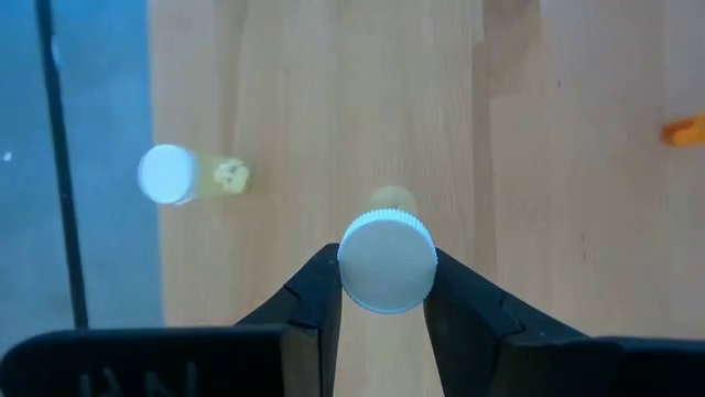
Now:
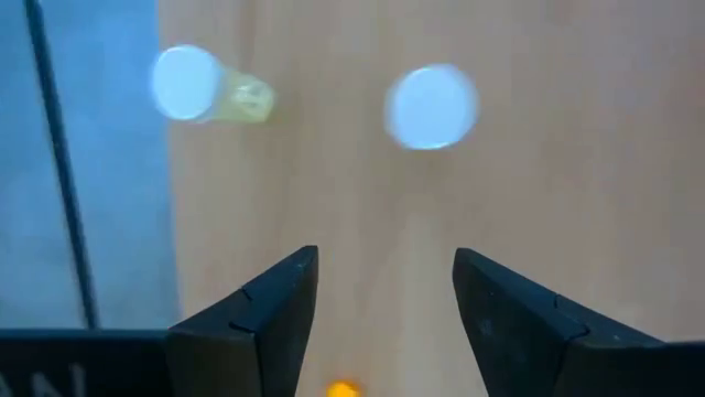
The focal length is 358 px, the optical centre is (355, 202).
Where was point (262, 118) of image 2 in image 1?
[240, 190]
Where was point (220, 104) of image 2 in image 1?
[198, 187]
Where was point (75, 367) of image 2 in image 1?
on the gripper
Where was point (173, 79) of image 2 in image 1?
[158, 171]
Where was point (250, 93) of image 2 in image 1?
[228, 170]
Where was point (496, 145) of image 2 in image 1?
[439, 211]
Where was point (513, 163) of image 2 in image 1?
[455, 227]
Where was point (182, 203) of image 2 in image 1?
[169, 265]
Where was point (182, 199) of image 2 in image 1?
[170, 261]
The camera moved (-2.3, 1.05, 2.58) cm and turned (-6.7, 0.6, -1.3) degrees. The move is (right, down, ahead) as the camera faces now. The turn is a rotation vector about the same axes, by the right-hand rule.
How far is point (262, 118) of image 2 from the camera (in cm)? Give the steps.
In image 1: (240, 190)
Lens distortion: small
With the camera's turn undone = (240, 190) rotated by (6.7, -0.6, 1.3) degrees = (235, 145)
Disparity in x = 235 − 262 = -27 px
Pixels from centre = 235 − 355 = -120 px
Depth = (focal length × move right − pixels from centre × move ahead) ÷ disparity = (358 × (-2.3) − (-120) × 2.58) ÷ (-27) = (-823.4 − (-309.6)) ÷ (-27) = -513.8 ÷ (-27) = 19.0 cm
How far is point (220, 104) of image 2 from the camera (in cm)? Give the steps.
In image 1: (198, 187)
Lens distortion: small
With the camera's turn undone = (198, 187) rotated by (6.7, -0.6, 1.3) degrees = (192, 141)
Disparity in y = 141 − 104 = 37 px
Pixels from centre = 141 − 202 = -61 px
Depth = (focal length × move down − pixels from centre × move ahead) ÷ disparity = (358 × 1.05 − (-61) × 2.58) ÷ 37 = (375.9 − (-157.38)) ÷ 37 = 533.28 ÷ 37 = 14.4 cm
